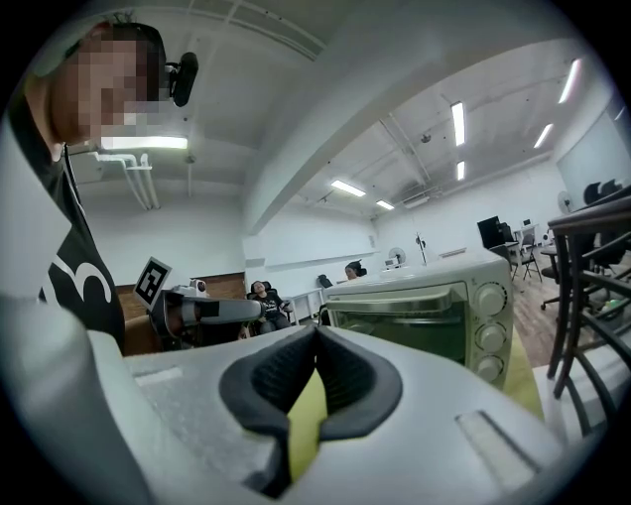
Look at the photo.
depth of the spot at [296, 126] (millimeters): 1431
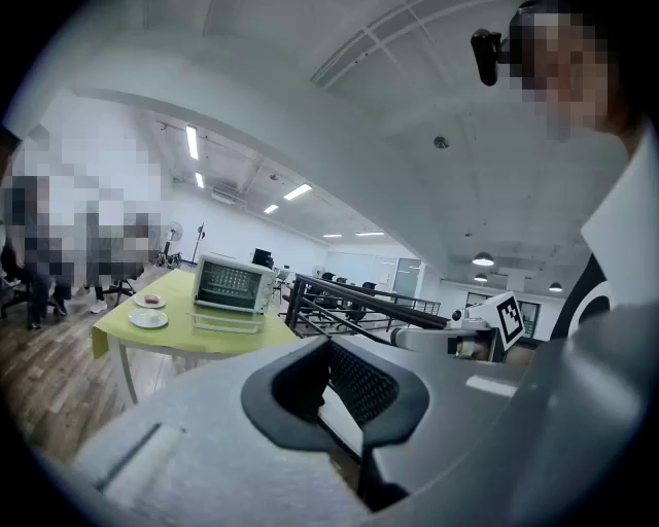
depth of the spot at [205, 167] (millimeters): 3782
